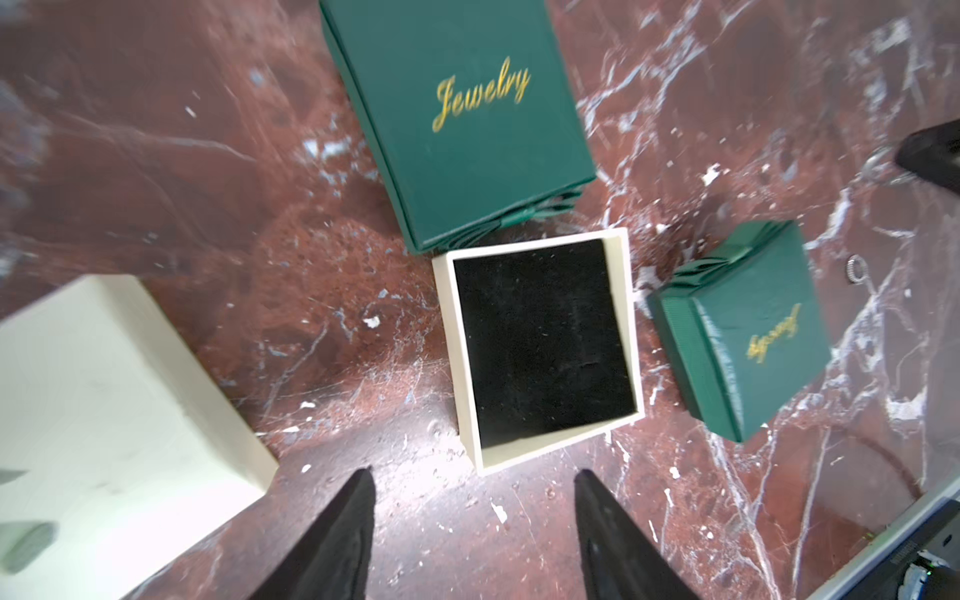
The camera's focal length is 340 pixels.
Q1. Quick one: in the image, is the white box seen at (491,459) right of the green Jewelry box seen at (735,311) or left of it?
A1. left

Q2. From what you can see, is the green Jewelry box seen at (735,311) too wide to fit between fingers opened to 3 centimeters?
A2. Yes

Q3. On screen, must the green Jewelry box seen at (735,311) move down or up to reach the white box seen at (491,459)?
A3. down

